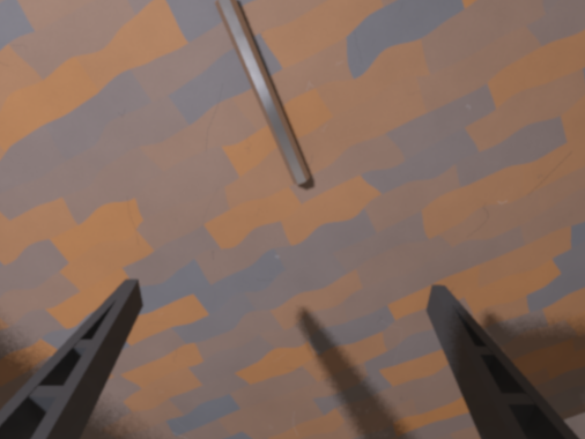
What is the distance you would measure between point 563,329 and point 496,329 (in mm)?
37

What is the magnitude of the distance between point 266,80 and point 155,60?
0.143ft

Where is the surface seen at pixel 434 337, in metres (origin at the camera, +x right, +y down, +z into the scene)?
(0.076, 0.064, 0.221)

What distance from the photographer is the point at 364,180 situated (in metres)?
0.184

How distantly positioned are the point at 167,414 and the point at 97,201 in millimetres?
133

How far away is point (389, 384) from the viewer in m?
0.234

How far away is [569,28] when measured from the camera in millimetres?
162

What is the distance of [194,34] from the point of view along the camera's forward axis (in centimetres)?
15.9

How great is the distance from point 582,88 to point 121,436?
295 mm

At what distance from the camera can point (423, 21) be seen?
16.0 cm

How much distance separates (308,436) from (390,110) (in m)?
0.195

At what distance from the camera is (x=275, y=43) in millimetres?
161

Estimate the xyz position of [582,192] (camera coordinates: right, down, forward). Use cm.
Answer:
(13.2, -1.2, 19.0)

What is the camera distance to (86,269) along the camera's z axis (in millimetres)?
197

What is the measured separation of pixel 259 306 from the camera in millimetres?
209

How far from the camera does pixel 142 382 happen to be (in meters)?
0.227

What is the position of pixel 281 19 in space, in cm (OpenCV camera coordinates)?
(-0.4, -7.5, 15.8)
